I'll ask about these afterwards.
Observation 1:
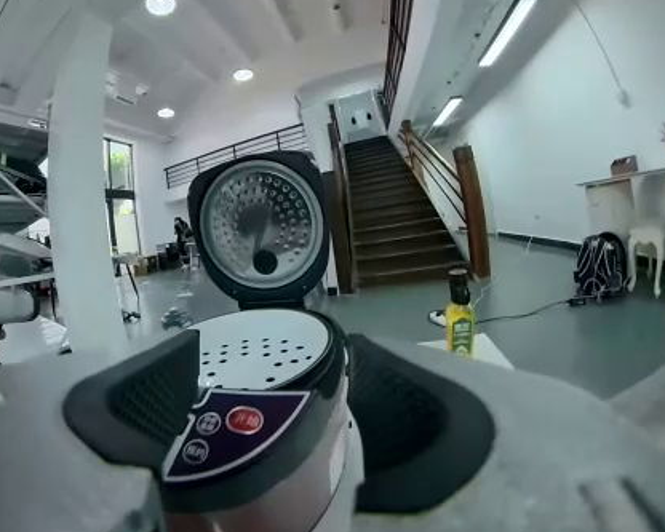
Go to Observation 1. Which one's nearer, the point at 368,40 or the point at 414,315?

The point at 414,315

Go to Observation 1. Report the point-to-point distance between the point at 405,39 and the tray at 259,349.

Roughly 13.1 ft

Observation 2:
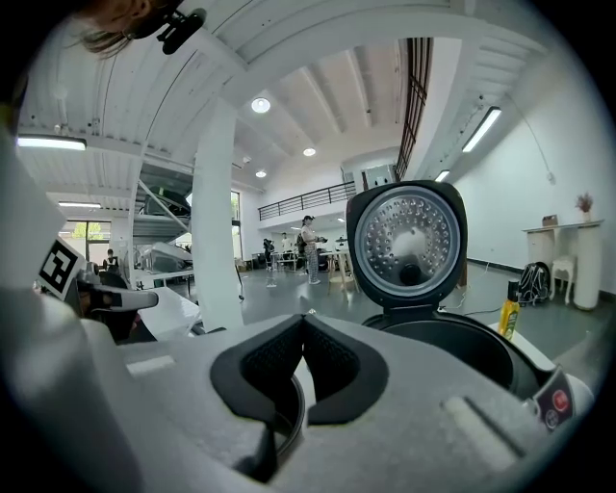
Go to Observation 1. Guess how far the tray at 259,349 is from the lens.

Roughly 1.2 ft

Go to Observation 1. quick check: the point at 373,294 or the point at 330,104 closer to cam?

The point at 373,294

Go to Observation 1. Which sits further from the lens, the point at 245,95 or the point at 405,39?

The point at 245,95

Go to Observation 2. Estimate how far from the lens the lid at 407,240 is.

Roughly 0.9 ft

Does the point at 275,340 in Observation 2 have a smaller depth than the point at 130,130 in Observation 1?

Yes

